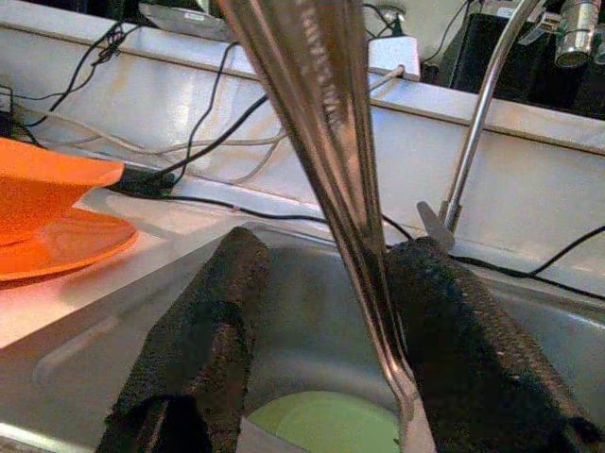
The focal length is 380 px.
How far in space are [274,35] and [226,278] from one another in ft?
0.15

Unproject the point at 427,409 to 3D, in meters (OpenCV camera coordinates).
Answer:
(0.025, 0.037, 0.074)

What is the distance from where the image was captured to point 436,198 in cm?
53.9

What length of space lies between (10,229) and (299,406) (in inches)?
12.27

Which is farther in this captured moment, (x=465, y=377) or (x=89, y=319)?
(x=89, y=319)

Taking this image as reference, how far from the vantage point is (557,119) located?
47.9cm

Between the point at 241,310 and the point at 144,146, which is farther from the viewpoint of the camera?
the point at 144,146

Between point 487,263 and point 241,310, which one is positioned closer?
point 241,310

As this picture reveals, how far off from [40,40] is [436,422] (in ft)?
2.41

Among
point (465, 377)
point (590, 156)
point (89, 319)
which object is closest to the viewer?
point (465, 377)

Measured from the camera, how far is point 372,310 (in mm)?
96

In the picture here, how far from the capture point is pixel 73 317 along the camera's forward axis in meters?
0.19

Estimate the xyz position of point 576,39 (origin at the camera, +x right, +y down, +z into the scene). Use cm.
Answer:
(20.5, -13.7, 28.3)

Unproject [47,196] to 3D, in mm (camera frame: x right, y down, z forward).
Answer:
(-154, -15, 227)

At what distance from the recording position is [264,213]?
56.0 cm

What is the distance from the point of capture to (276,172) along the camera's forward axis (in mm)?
565

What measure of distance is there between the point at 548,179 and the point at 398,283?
0.54 metres

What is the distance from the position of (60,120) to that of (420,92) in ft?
1.78

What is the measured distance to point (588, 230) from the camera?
0.53m

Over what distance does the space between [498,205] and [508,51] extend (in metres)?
0.21

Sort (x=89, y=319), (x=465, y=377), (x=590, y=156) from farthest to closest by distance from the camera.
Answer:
(x=590, y=156) > (x=89, y=319) > (x=465, y=377)

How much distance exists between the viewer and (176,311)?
71mm

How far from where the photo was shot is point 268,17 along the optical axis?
6.1cm
